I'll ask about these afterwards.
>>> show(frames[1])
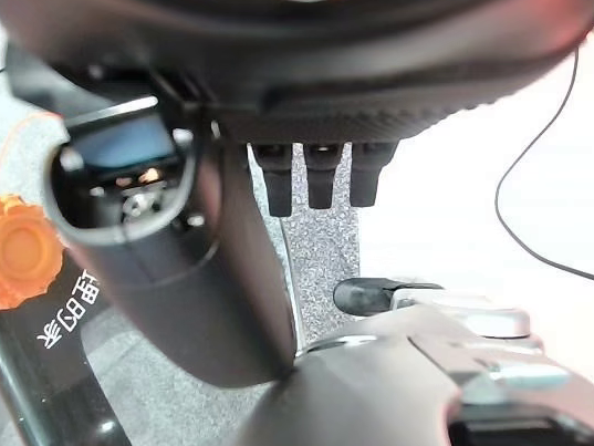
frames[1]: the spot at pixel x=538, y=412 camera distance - 4 inches
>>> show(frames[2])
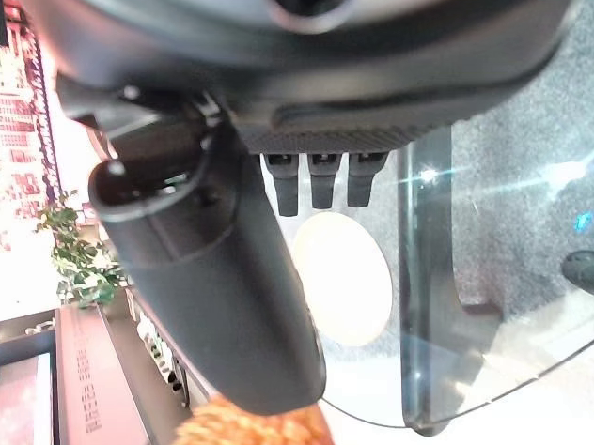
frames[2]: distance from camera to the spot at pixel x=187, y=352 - 3 inches
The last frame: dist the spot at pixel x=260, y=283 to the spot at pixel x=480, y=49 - 2 inches
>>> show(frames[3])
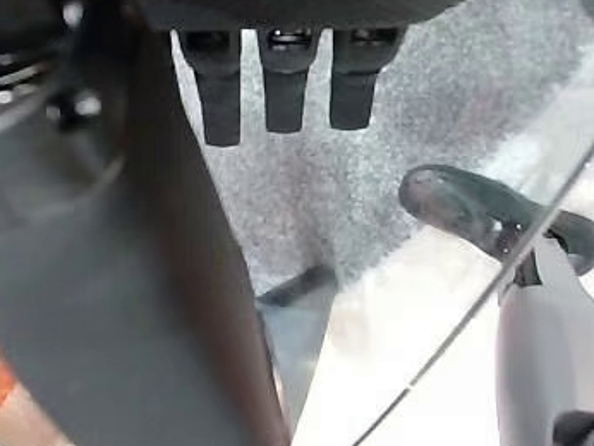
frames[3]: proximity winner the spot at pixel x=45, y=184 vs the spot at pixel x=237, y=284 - The spot at pixel x=45, y=184
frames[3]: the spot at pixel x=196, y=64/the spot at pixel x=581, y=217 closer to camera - The spot at pixel x=196, y=64
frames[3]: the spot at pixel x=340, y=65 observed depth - 5 inches
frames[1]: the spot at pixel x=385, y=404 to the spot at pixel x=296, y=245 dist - 23 inches
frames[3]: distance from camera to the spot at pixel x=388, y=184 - 24 inches
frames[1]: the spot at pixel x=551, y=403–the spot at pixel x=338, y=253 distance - 21 inches
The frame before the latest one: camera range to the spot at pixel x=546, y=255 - 23 inches
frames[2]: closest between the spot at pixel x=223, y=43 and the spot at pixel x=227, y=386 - The spot at pixel x=223, y=43
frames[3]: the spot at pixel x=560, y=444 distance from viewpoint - 11 inches
